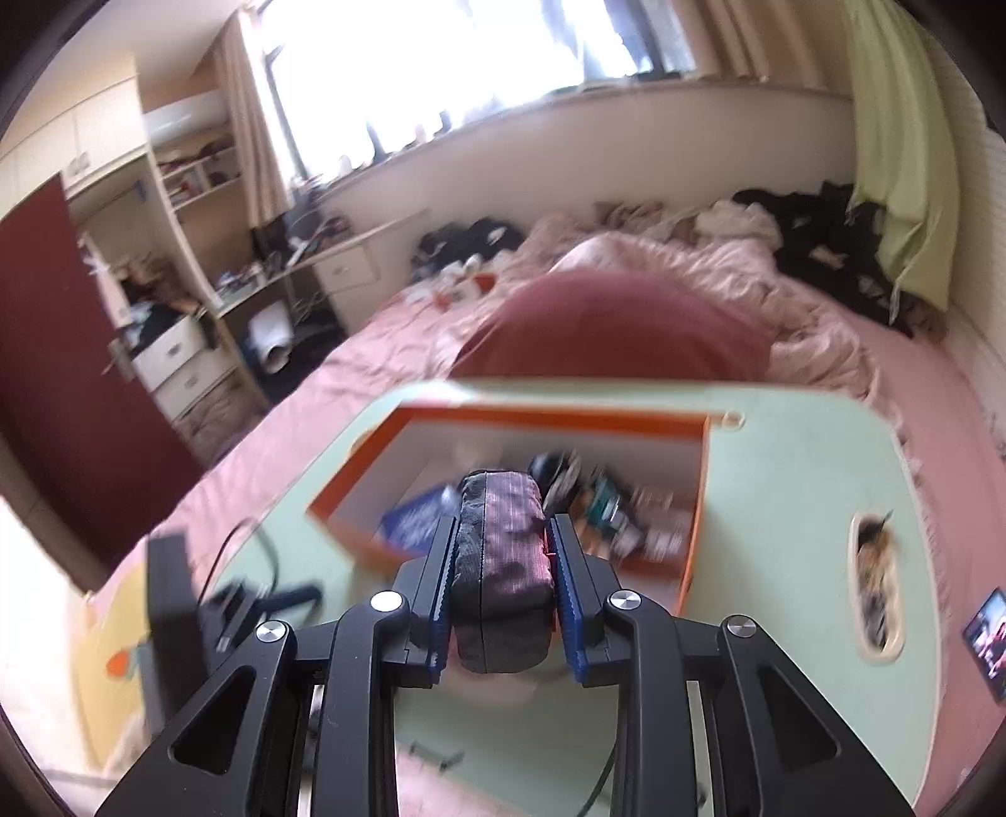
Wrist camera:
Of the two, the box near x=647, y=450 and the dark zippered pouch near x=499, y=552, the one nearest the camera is the dark zippered pouch.
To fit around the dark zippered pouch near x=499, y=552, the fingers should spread 1.0 in.
